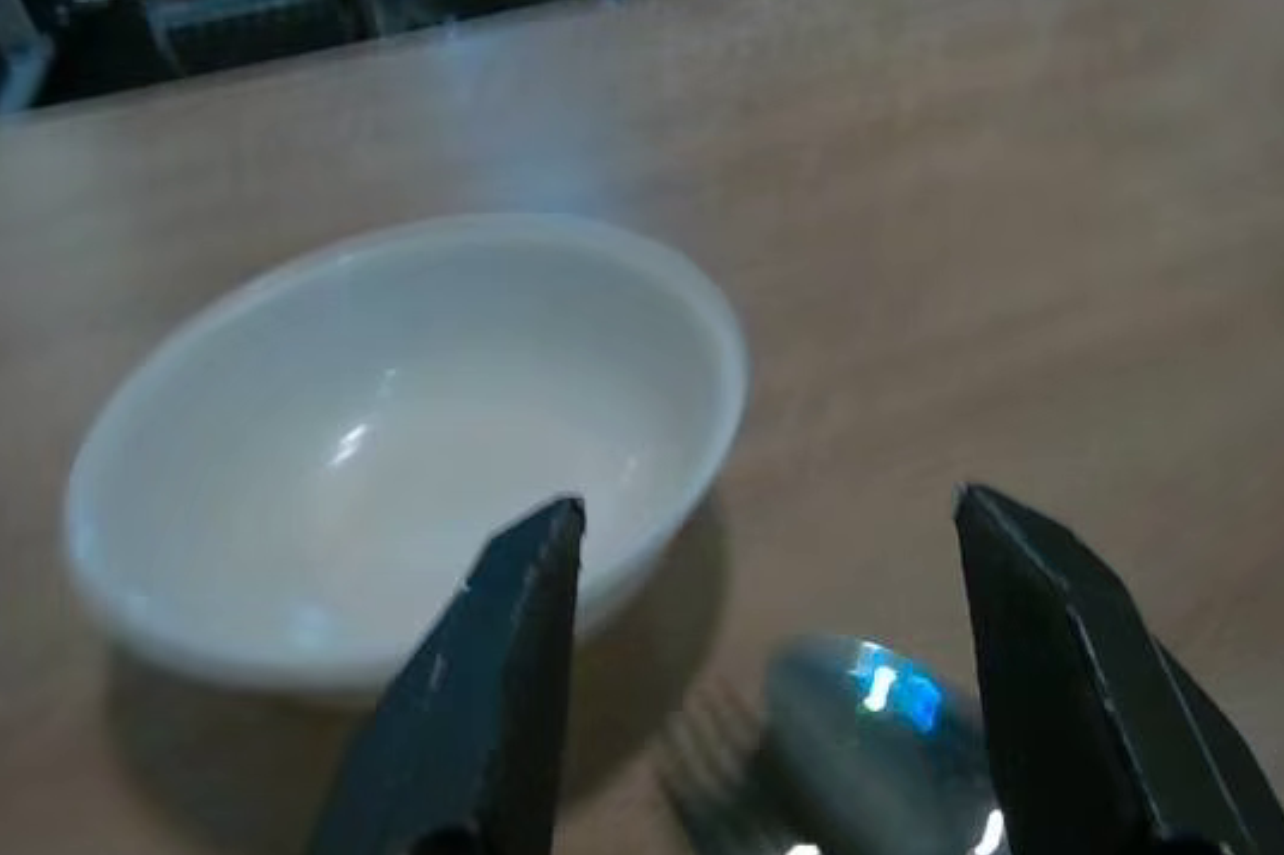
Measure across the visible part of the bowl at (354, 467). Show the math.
True size: about 13.9 cm
Edges: (69, 546), (745, 360)
Size in the image = sqrt((745 - 69)^2 + (546 - 360)^2) = 701 px
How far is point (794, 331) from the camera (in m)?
0.307
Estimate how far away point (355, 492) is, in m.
0.249
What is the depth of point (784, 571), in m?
0.231
